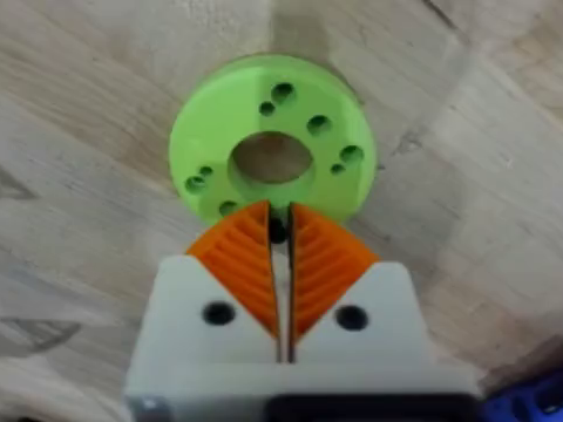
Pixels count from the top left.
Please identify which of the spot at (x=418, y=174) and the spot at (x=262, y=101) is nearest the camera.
The spot at (x=262, y=101)
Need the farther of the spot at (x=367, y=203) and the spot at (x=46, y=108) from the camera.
The spot at (x=367, y=203)
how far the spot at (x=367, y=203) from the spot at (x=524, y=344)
16.4 cm
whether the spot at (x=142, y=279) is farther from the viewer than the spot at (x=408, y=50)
Yes
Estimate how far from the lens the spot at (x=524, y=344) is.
29.1 cm
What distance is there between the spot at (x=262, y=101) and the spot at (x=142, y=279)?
14.4 cm
